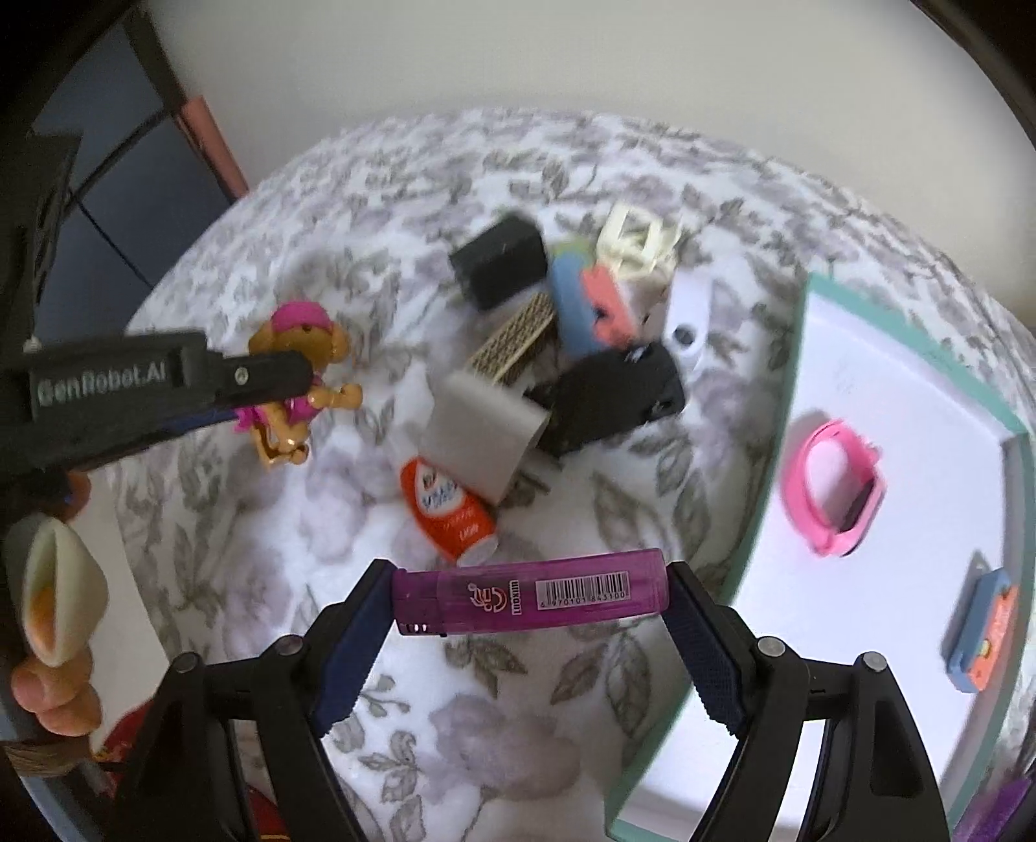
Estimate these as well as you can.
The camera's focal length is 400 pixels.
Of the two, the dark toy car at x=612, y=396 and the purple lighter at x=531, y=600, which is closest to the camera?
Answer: Looks like the purple lighter.
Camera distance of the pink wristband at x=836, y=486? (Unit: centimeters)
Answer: It's 14.9 cm away.
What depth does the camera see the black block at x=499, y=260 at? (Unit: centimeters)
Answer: About 20.0 cm.
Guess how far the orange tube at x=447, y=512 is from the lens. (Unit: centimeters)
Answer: It's about 15.7 cm away.
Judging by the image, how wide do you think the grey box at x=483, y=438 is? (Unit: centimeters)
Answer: Maybe 4.3 cm.
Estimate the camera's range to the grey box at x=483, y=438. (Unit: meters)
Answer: Somewhere near 0.154 m.
